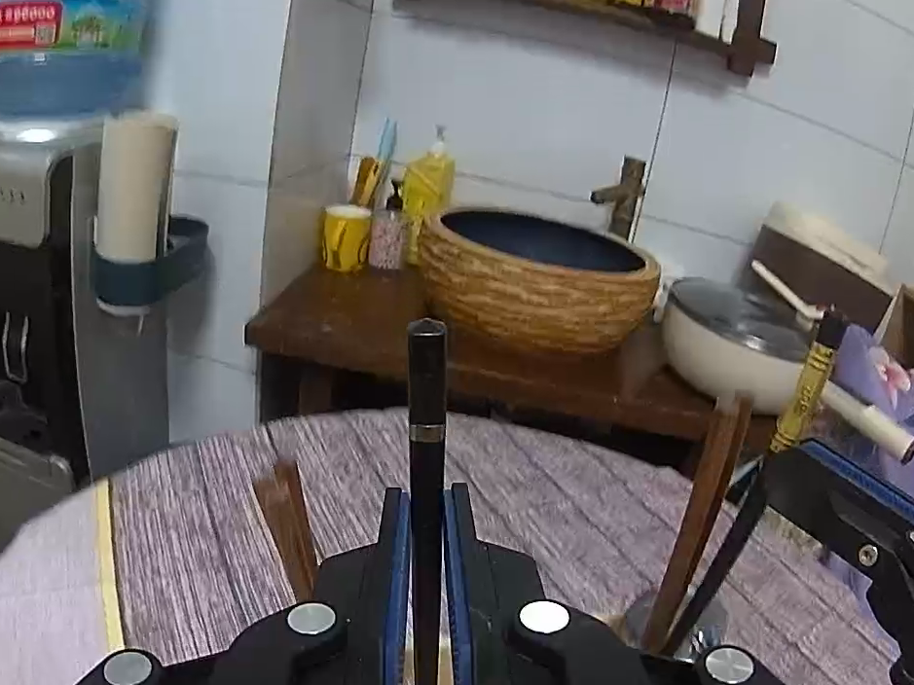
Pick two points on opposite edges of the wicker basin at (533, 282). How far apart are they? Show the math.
Actual size ≈ 33.9 cm
Edge pixels: (419, 252), (646, 312)
Size in the image = √((646 − 419)² + (312 − 252)²) = 235 px
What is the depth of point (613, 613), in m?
0.419
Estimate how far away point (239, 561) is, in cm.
41.1
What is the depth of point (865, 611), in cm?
42.6
